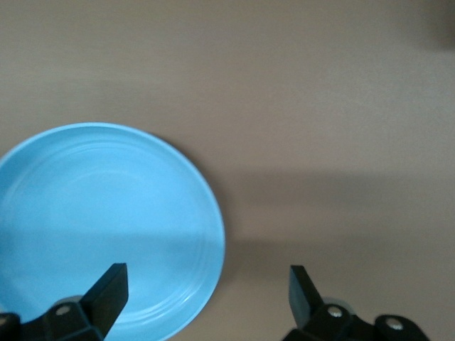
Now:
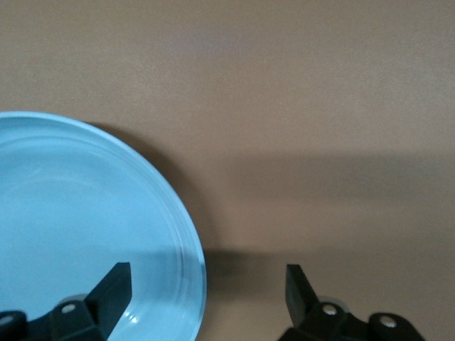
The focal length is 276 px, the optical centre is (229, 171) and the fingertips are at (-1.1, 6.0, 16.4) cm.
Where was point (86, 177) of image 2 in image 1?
[135, 172]
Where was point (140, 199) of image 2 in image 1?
[178, 192]
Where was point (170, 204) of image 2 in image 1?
[202, 197]
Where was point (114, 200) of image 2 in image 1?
[156, 191]
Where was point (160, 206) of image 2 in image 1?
[193, 198]
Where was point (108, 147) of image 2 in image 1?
[157, 149]
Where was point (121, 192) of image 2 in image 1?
[163, 185]
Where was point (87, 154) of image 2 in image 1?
[139, 154]
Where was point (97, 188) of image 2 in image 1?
[144, 181]
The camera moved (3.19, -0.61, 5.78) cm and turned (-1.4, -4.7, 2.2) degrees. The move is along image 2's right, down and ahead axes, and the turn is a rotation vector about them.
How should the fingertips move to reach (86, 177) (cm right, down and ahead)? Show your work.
Match in image 1: (135, 172)
Lens distortion: small
Corrected for the turn = (135, 172) rotated by (1.4, 4.7, -2.2) degrees = (160, 168)
Disparity in x = 160 − 86 = 74 px
Pixels from centre = 160 − 229 = -69 px
Depth = (focal length × move right − pixels from centre × move ahead) ÷ disparity = (276 × 3.19 − (-69) × 5.78) ÷ 74 = (880.44 − (-398.82)) ÷ 74 = 1279.26 ÷ 74 = 17.3 cm
Right of the camera = (x − centre x) × depth ÷ focal length = (86 − 229) × 17.3 ÷ 276 = -9.0 cm
Down from the camera = (y − centre y) × depth ÷ focal length = (177 − 171) × 17.3 ÷ 276 = 0.4 cm
Offset = (right, down, depth) − fingertips = (-9.0, 0.4, 17.3) − (-1.1, 6.0, 16.4) = (-7.9, -5.6, 0.9) cm
Would closing now pinch that exact spot? no
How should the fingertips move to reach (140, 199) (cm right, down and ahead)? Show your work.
Match in image 1: (178, 192)
Lens distortion: small
Corrected for the turn = (178, 192) rotated by (1.4, 4.7, -2.2) degrees = (202, 187)
Disparity in x = 202 − 140 = 62 px
Pixels from centre = 202 − 229 = -27 px
Depth = (focal length × move right − pixels from centre × move ahead) ÷ disparity = (276 × 3.19 − (-27) × 5.78) ÷ 62 = (880.44 − (-156.06)) ÷ 62 = 1036.5 ÷ 62 = 16.7 cm
Right of the camera = (x − centre x) × depth ÷ focal length = (140 − 229) × 16.7 ÷ 276 = -5.4 cm
Down from the camera = (y − centre y) × depth ÷ focal length = (199 − 171) × 16.7 ÷ 276 = 1.7 cm
Offset = (right, down, depth) − fingertips = (-5.4, 1.7, 16.7) − (-1.1, 6.0, 16.4) = (-4.3, -4.3, 0.3) cm
Would closing now pinch that exact spot? no
